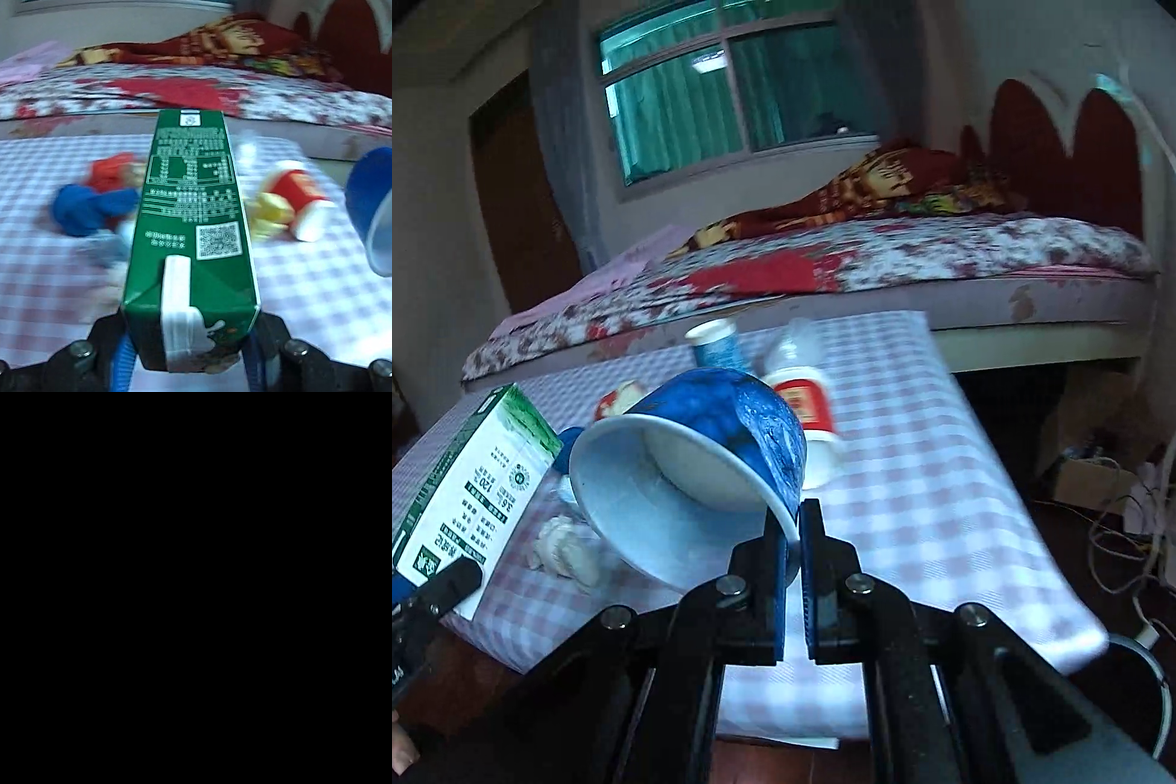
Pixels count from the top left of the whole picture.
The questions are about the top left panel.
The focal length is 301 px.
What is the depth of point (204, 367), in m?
0.102
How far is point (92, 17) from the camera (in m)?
1.651
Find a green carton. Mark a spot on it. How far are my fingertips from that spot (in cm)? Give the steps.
Where the fingertips would meet: at (187, 293), depth ≈ 13.1 cm
Green carton: at (191, 233), depth ≈ 10.0 cm
Forward = object depth - fingertip depth = 10.0 - 13.1 = -3.1 cm
Right of the fingertips ≈ 0.2 cm
Down from the fingertips ≈ -2.8 cm
Total distance = √(forward² + right² + down²) = √((-3.1)² + 0.2² + (-2.8)²) = 4.2 cm
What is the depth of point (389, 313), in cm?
22.9
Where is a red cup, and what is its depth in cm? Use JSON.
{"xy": [299, 199], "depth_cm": 31.1}
